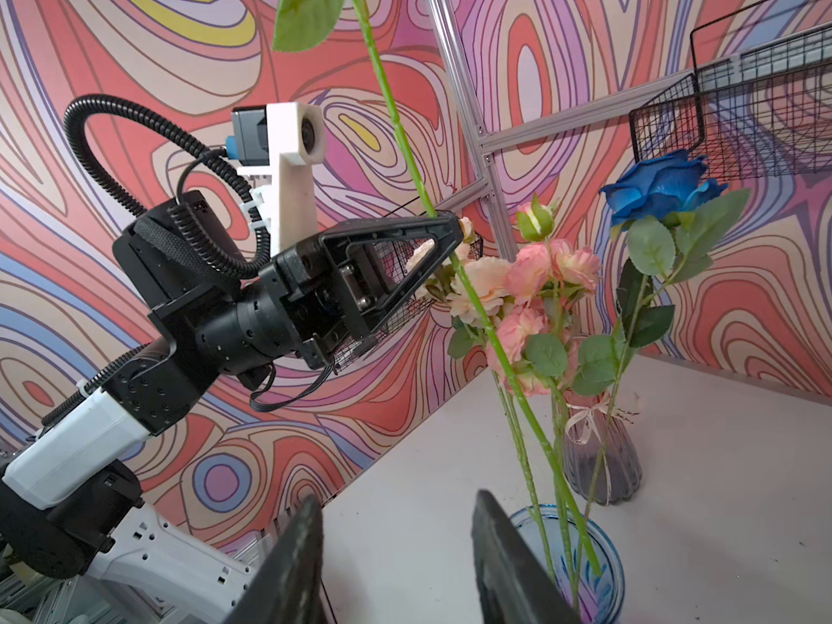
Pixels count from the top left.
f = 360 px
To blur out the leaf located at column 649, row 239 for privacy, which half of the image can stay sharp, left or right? left
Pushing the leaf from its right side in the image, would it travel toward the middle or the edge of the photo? the middle
